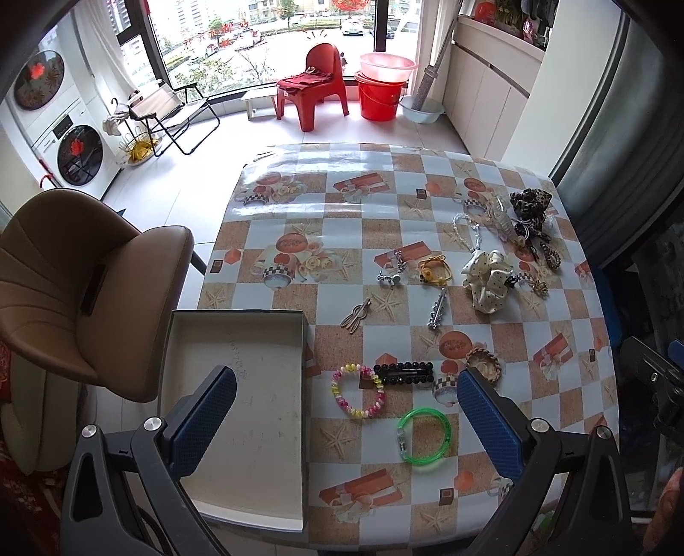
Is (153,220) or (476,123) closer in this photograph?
(476,123)

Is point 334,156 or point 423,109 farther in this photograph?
point 423,109

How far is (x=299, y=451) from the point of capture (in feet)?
0.86

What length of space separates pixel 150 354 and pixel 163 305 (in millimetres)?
122

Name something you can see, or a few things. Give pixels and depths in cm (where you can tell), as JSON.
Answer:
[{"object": "translucent green bangle", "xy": [423, 434]}, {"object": "black studded hair clip", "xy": [404, 370], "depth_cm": 33.3}, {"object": "tan padded chair", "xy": [64, 278]}, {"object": "shallow grey cardboard box", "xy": [240, 342], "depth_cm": 35.0}, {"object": "beaded pastel bracelet", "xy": [358, 396]}, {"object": "braided tan ring", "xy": [483, 364]}]

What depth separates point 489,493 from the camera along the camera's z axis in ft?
0.82

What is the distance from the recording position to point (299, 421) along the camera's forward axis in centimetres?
30.7

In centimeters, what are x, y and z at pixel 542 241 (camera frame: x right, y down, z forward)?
(38.9, -10.0, 40.8)

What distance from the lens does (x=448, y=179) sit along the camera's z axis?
1.586 feet

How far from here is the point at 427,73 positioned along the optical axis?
1.24 metres

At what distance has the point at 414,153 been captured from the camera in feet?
1.68

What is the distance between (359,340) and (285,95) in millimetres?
1680

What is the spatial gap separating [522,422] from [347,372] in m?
0.28

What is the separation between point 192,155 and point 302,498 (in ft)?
6.60

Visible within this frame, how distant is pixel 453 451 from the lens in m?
0.29

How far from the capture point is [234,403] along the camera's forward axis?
31.2 centimetres

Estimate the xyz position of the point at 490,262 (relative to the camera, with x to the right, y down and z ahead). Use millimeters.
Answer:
(222, -46, 361)
